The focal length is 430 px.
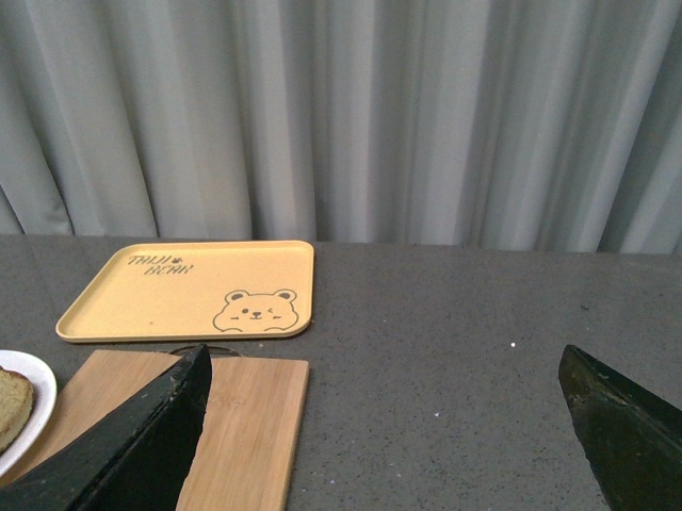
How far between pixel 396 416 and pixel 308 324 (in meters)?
0.17

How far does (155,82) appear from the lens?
23.59 inches

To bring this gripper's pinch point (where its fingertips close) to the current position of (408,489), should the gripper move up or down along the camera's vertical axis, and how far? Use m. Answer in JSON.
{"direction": "down", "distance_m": 0.165}

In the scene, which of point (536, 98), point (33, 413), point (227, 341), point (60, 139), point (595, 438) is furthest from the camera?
point (60, 139)

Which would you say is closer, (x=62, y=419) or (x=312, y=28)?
(x=62, y=419)

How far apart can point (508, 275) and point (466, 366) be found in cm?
22.8

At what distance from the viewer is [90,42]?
1.848 ft

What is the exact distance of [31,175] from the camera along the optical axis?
67.8 cm

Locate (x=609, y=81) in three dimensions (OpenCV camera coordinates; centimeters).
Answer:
(37.1, -25.0, 58.4)

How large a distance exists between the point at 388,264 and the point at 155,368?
1.201ft

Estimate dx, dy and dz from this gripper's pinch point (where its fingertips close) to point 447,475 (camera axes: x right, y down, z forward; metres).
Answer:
(0.081, 0.159, 0.257)

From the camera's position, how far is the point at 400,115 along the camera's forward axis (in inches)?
25.62

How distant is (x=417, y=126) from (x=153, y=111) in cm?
39.7

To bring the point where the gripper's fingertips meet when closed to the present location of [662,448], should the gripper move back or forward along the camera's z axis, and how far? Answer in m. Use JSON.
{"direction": "back", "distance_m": 0.029}

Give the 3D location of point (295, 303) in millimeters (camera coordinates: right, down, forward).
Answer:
(-61, 57, 566)

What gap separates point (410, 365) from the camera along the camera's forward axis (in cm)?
47.0

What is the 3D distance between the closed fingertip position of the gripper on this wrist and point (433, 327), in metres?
0.44

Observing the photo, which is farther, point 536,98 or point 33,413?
point 536,98

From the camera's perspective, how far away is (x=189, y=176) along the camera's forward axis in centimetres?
66.3

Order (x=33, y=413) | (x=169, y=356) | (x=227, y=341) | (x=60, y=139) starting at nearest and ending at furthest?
1. (x=33, y=413)
2. (x=169, y=356)
3. (x=227, y=341)
4. (x=60, y=139)

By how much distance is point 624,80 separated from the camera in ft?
1.85

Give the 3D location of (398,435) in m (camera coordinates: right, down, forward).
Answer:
(0.052, 0.162, 0.390)

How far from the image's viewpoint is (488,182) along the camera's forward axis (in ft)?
2.29

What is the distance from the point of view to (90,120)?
0.61 meters

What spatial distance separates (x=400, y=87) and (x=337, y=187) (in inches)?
7.26

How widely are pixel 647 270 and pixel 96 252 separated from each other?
879 mm

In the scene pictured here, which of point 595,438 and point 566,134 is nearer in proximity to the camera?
point 595,438
